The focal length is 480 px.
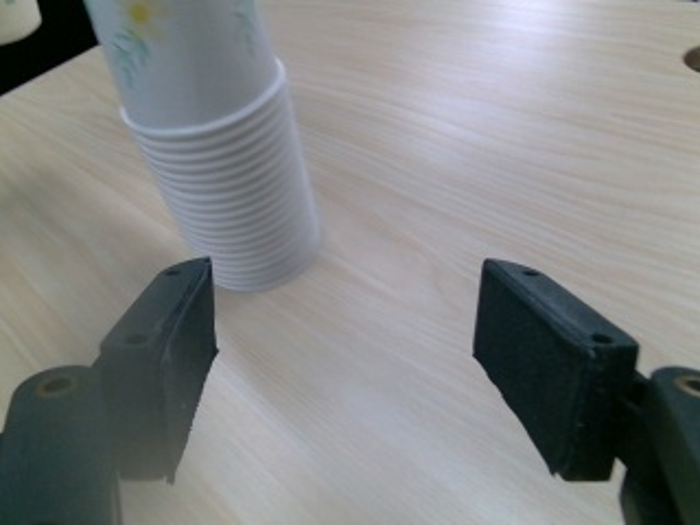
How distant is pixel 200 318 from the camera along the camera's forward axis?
8.8cm

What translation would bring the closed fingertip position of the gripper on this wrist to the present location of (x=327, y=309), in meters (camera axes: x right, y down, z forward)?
(-0.010, 0.017, 0.127)

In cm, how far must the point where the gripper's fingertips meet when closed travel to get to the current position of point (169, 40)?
10.9

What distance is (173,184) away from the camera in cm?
19.8

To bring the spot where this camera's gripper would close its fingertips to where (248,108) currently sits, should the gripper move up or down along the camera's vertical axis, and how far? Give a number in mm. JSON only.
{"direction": "up", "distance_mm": 66}

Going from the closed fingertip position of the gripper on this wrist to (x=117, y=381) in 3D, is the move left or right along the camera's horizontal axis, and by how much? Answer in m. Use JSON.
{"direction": "left", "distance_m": 0.032}

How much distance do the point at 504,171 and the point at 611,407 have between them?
237 mm

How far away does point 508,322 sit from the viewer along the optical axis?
0.093 meters

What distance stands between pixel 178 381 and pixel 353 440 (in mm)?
135

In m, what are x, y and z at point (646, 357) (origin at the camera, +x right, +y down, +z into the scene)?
(0.122, 0.039, 0.207)

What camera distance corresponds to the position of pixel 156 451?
70 millimetres

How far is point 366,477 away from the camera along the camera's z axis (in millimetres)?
185

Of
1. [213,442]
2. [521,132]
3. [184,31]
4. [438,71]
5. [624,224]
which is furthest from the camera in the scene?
[438,71]

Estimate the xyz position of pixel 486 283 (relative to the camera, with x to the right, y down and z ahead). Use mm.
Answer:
(28, 4, 100)

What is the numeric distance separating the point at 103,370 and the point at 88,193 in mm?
311

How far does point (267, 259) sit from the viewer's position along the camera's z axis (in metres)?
0.235

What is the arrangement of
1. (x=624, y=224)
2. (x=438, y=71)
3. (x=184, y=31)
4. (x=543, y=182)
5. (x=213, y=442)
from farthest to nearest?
(x=438, y=71) > (x=543, y=182) > (x=624, y=224) > (x=213, y=442) > (x=184, y=31)

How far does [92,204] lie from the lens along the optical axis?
31.9 cm

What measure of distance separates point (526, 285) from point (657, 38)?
381 millimetres

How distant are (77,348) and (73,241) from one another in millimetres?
91

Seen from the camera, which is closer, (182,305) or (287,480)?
(182,305)

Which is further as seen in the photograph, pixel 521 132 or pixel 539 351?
pixel 521 132

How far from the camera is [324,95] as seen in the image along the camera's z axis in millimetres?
377

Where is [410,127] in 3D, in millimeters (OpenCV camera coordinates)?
(41, -93, 334)

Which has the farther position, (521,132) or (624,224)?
(521,132)

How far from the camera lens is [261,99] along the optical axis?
0.184 metres

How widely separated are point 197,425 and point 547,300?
0.557 feet
